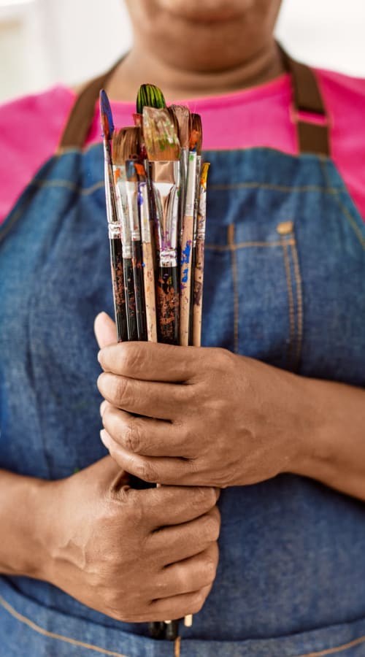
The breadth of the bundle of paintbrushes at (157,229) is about 50mm.
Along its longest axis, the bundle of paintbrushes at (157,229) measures 300mm.
